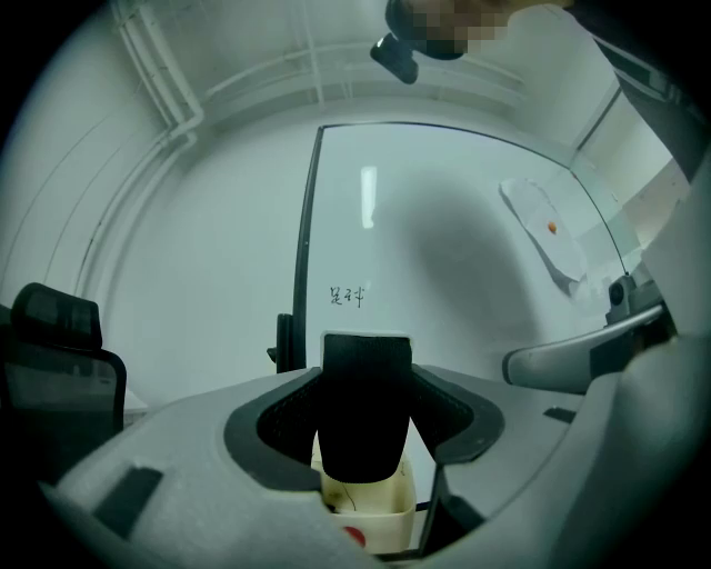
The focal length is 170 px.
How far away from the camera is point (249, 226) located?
0.919 feet

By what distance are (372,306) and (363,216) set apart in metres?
0.154

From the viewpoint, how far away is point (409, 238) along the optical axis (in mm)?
257

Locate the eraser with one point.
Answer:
(366,412)

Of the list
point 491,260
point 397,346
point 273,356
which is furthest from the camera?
point 491,260

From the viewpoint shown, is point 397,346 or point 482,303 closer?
point 397,346

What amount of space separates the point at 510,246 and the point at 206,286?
1.869 feet

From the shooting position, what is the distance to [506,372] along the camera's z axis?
18.2 centimetres

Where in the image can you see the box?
(378, 521)

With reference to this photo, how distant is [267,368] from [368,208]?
299 mm

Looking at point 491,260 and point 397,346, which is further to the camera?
point 491,260

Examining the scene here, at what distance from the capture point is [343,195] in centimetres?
29.2

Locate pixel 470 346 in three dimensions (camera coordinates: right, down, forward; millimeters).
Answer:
(154, 88, 201)

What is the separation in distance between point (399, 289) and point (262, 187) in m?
0.363

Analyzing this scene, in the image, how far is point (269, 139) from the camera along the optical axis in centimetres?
40.4

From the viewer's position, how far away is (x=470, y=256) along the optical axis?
0.799 feet

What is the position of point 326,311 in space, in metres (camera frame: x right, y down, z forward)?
(-0.046, 0.039, 0.224)

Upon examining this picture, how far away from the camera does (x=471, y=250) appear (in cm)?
24.7

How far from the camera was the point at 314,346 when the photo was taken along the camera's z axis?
0.689ft
